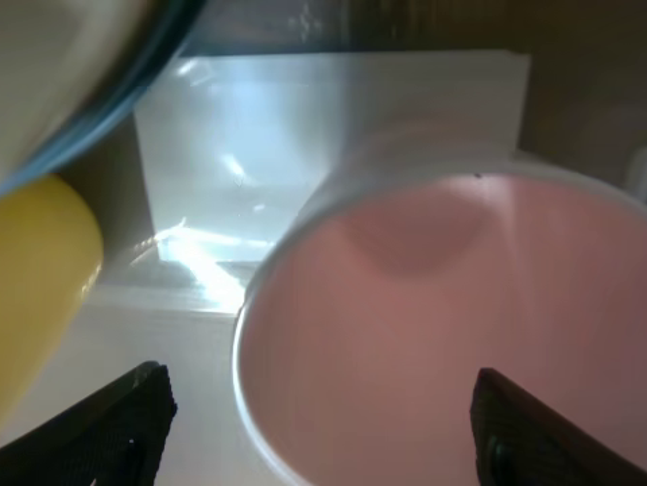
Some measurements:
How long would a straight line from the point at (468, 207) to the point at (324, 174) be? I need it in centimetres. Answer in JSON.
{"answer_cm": 4.9}
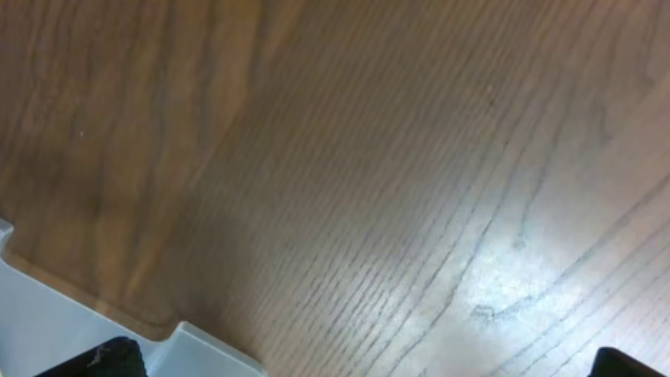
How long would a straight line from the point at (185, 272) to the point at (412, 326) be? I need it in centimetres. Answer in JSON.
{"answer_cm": 14.1}
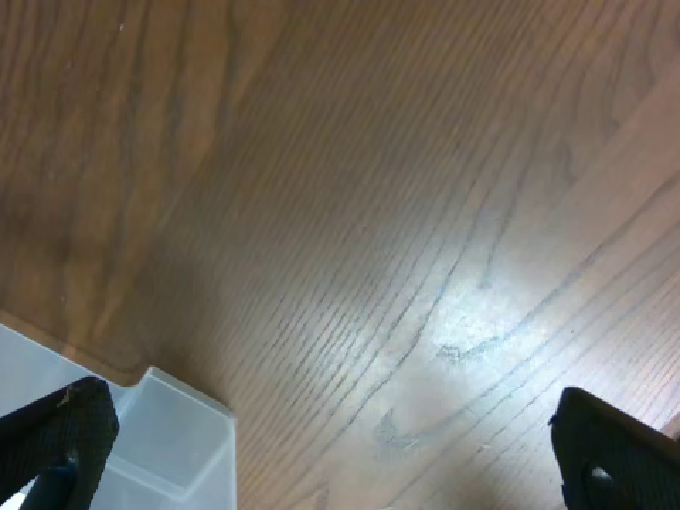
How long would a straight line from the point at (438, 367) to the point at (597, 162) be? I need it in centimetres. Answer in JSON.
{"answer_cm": 15.3}
